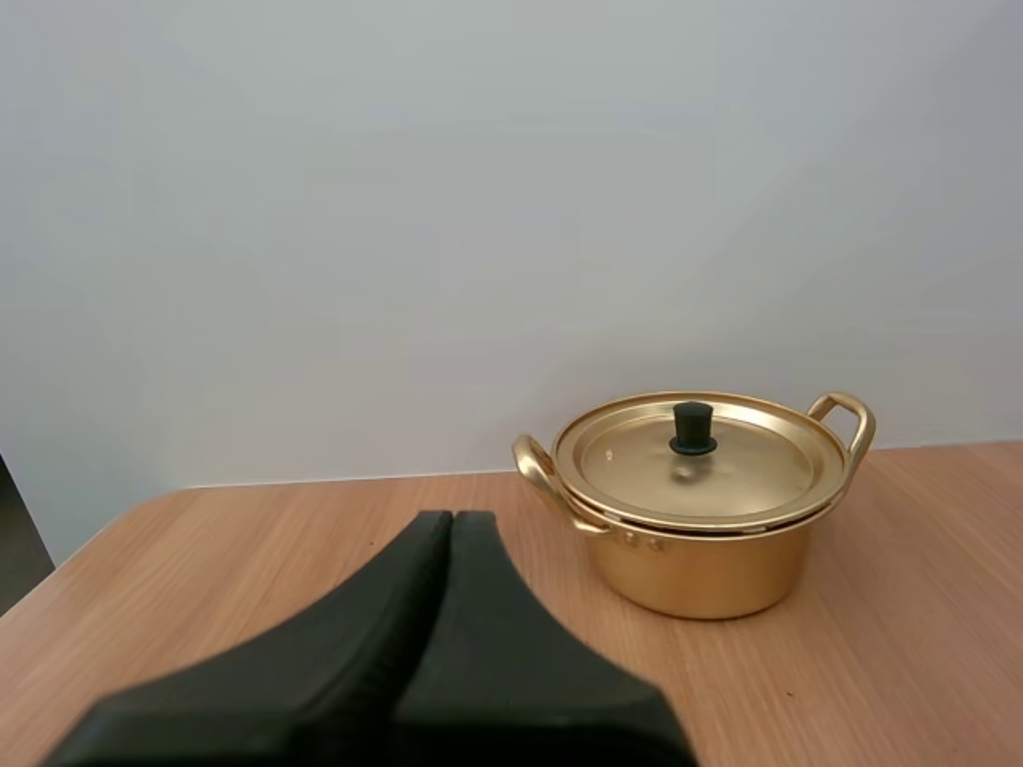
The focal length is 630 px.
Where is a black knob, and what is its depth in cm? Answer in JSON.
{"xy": [691, 440], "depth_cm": 36.1}
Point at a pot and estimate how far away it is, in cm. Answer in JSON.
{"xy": [697, 494], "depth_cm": 32.7}
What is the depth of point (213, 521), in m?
0.478
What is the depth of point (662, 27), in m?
0.395
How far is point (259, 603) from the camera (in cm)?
38.3
